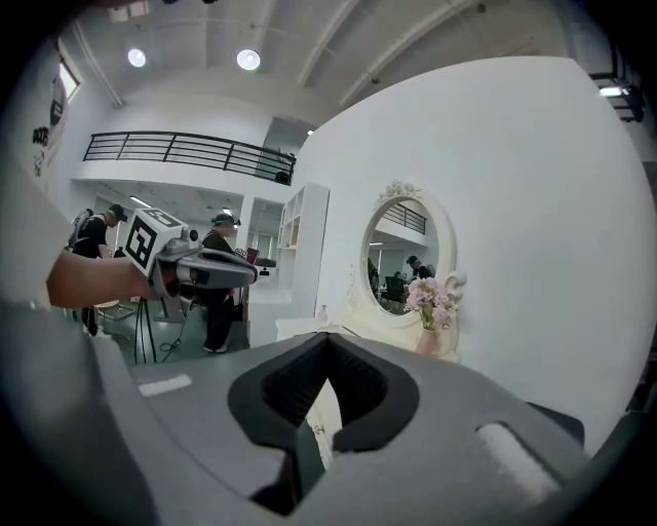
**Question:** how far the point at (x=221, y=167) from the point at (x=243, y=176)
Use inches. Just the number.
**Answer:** 23.3

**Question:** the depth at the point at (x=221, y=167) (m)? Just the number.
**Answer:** 2.807

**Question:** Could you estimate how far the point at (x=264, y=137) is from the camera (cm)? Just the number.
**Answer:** 340.7

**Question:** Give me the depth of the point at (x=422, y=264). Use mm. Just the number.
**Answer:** 604

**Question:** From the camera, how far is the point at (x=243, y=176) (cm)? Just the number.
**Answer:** 300.3

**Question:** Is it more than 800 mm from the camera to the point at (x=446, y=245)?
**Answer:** No.

